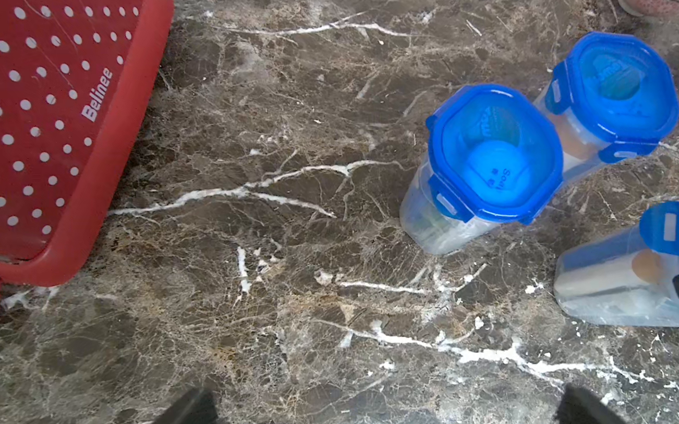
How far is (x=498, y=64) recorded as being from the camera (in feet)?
1.296

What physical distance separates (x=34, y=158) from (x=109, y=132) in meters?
0.057

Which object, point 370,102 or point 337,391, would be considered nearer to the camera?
point 337,391

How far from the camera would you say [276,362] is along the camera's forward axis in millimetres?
307

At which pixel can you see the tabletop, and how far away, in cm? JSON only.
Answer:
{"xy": [324, 115], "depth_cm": 37.2}

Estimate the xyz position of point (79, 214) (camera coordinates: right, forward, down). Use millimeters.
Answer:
(-199, 303, 2)

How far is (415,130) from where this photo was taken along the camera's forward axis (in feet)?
1.209

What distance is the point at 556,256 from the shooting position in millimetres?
333

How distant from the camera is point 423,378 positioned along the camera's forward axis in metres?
0.303

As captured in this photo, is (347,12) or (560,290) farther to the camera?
(347,12)

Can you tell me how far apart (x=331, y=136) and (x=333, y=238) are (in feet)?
0.330

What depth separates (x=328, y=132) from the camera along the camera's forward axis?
0.366m

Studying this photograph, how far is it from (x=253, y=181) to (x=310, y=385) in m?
0.181

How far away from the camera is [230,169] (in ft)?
1.160

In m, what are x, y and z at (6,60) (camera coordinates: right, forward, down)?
(-0.203, 0.246, -0.088)

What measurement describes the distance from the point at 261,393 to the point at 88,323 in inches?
5.89

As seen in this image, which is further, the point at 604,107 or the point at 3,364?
the point at 3,364

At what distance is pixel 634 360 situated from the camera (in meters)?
0.305
